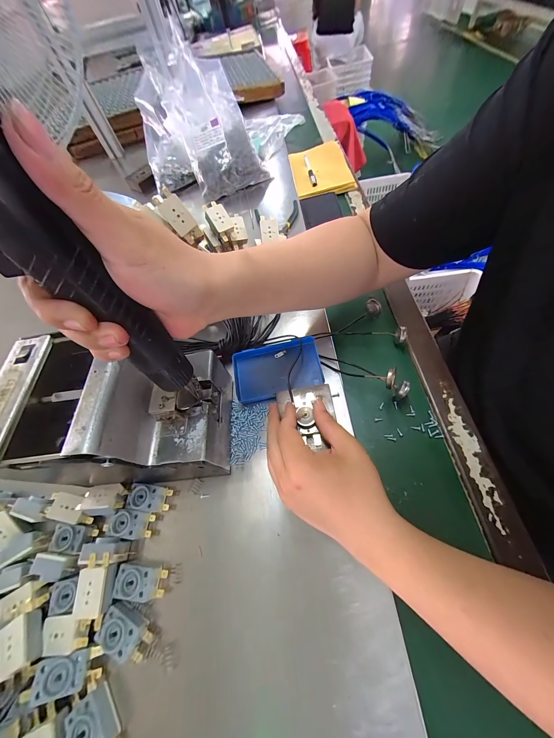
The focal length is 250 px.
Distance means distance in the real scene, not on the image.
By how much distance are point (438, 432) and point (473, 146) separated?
27.4cm

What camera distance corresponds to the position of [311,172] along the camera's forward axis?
1.962 ft

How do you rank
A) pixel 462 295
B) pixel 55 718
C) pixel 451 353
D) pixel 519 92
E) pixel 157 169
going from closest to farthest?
pixel 519 92
pixel 55 718
pixel 451 353
pixel 157 169
pixel 462 295

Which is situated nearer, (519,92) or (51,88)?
(519,92)

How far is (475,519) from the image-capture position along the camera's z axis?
257mm

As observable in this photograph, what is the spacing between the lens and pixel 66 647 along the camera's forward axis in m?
0.226

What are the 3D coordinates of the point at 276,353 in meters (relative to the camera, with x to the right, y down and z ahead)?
(-0.001, -0.021, 0.352)

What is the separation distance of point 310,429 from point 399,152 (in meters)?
2.775

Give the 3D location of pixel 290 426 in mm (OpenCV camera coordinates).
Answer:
(14, 56, 246)

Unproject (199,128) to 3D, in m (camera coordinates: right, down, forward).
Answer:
(-0.164, -0.513, 0.540)

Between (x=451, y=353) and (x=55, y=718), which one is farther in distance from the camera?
(x=451, y=353)

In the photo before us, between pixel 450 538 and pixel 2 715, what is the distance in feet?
1.395

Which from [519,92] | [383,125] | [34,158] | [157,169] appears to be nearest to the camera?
[34,158]

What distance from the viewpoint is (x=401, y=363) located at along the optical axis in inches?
13.58

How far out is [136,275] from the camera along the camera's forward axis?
136mm

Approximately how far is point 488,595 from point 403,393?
0.590 feet

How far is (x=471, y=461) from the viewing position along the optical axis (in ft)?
0.909

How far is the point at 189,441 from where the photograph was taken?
0.781 feet

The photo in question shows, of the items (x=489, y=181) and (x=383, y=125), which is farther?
(x=383, y=125)

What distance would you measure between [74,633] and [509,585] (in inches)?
14.70

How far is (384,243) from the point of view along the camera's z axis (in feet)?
0.922

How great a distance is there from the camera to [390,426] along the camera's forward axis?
310mm

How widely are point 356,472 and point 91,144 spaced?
1247 mm
